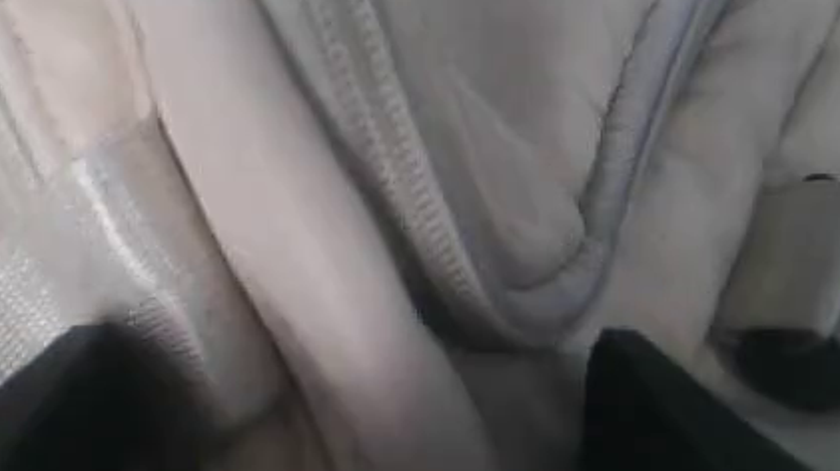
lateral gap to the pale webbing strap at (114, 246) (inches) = left 1.1
